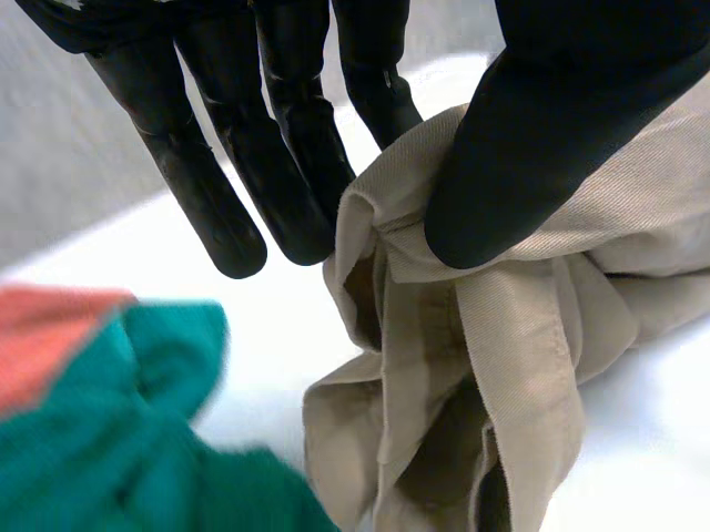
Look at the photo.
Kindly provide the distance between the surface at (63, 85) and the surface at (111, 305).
398 mm
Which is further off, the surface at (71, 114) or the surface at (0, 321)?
The surface at (71, 114)
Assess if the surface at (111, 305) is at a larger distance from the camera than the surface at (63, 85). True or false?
False
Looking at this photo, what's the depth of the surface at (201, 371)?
319 mm
